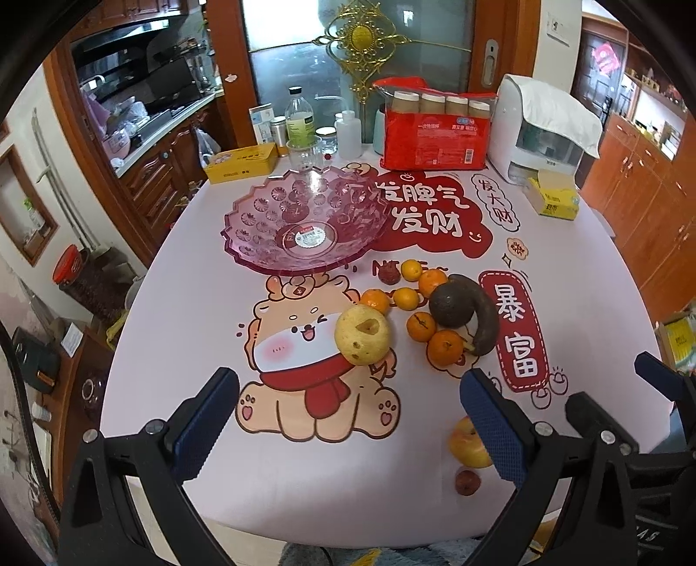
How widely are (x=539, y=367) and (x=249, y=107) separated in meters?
0.895

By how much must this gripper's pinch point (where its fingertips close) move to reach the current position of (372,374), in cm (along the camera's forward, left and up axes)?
(19.5, -3.3, -6.4)

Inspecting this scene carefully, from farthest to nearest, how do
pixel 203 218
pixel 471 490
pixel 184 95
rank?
pixel 184 95 → pixel 203 218 → pixel 471 490

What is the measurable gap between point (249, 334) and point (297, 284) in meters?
0.105

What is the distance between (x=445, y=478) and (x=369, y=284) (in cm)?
29.2

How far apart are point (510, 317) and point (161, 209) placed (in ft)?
5.444

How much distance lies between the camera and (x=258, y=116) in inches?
23.36

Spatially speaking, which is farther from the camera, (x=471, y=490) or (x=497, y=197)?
(x=497, y=197)

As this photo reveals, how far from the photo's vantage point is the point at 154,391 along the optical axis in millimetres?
311

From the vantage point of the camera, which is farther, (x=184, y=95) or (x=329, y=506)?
(x=184, y=95)

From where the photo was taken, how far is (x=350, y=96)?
0.602 metres

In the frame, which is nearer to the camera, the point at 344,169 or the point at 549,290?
the point at 549,290

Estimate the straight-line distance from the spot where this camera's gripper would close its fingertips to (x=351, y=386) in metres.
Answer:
0.203

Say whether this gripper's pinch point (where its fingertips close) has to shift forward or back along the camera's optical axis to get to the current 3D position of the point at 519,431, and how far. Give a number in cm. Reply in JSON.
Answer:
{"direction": "back", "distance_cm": 6.7}

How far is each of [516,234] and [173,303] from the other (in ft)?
2.194

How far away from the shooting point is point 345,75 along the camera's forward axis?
0.549m

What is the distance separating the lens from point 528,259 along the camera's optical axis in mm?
423

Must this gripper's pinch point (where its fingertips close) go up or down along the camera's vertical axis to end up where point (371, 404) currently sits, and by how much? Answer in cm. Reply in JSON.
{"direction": "down", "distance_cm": 9.6}

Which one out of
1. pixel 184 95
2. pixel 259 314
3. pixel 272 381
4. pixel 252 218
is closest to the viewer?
pixel 272 381

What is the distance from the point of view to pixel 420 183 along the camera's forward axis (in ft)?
1.827

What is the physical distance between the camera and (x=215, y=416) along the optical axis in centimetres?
8.6

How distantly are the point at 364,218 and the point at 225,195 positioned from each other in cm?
36.5

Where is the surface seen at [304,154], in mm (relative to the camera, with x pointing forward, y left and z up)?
(591, 104, 348)

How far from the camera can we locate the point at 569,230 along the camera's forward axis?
0.472m

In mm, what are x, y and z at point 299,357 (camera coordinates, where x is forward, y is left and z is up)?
(342, 61, -82)

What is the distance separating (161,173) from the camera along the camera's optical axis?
116.3 centimetres

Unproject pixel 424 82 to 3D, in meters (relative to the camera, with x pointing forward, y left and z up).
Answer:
(0.445, -0.177, 0.479)
